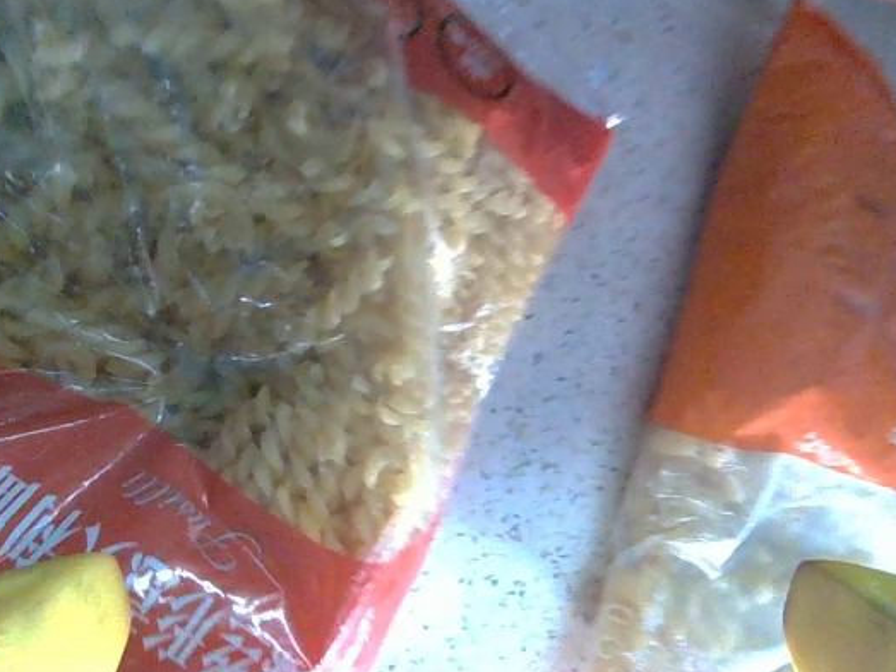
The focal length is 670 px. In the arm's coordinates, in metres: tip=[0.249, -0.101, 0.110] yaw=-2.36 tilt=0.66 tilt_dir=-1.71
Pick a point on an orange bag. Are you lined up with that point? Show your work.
Orange bag: at (818, 402)
Spot straight below the gripper: (325, 496)
Error right in the picture: about 0.175 m
Error up in the picture: about 0.003 m
Picture right, in the arm's axes = (cos(yaw), sin(yaw)) = (cos(-2.36), sin(-2.36)) = (-0.710, -0.704)
Picture up, in the arm's axes = (-sin(yaw), cos(yaw)) = (0.704, -0.710)
Move = error right * picture right + error up * picture up = 0.175 * (-0.710, -0.704) + 0.003 * (0.704, -0.710) = (-0.122, -0.125) m
Target = tip + move = (0.249, -0.101) + (-0.122, -0.125) = (0.127, -0.226) m
Length of the move = sqrt((-0.122)^2 + (-0.125)^2) = 0.175 m
Lined up (within 0.02 m)? 0.175 >= 0.02, so no
